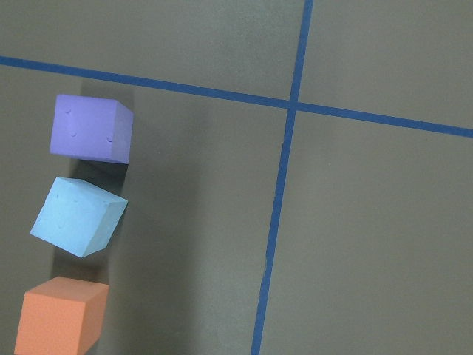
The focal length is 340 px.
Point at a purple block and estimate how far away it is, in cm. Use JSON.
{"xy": [91, 126], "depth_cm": 34.1}
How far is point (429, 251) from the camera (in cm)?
40.0
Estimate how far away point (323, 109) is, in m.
0.407
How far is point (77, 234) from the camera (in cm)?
33.7
